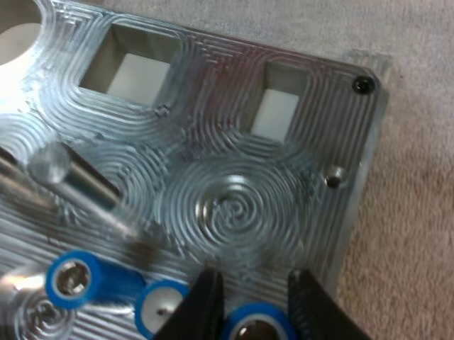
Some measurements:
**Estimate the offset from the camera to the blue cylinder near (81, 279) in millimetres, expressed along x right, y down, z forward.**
(-47, 32, 135)

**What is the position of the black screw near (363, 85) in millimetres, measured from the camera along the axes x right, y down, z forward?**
(61, -43, 201)

